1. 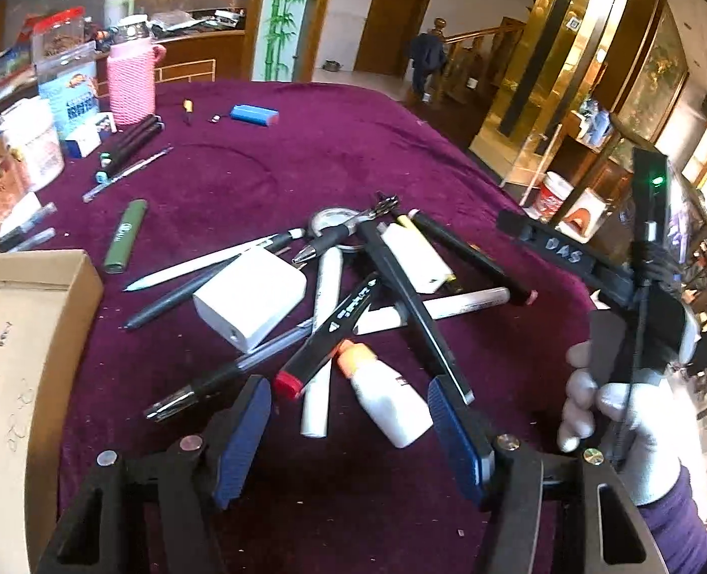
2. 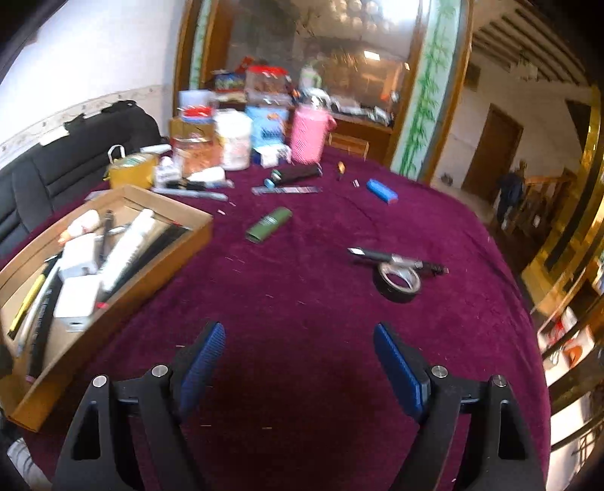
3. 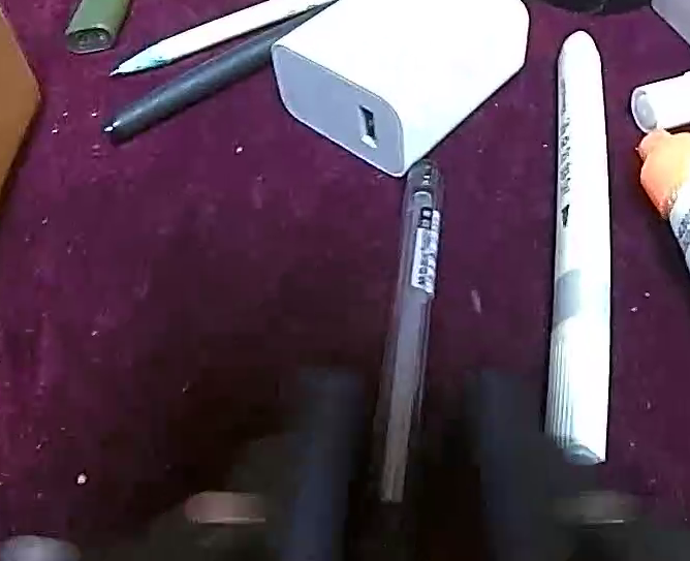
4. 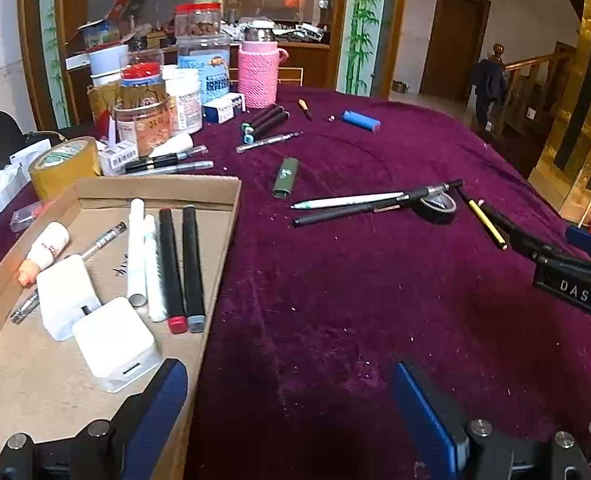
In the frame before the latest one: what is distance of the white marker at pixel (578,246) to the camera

Approximately 13.6 centimeters.

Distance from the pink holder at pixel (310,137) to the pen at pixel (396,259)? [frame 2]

Roughly 37.3 centimeters.

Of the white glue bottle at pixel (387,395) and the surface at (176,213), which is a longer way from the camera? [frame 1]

The surface at (176,213) lies farther out.

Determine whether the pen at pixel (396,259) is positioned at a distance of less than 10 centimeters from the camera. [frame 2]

No

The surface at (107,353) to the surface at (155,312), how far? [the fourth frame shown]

approx 5.2 centimeters

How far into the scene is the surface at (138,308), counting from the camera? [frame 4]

Somewhere near 20.7 centimeters.

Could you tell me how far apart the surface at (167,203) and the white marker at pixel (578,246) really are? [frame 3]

approx 10.5 centimeters

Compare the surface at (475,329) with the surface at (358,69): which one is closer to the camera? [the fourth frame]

That's the surface at (475,329).

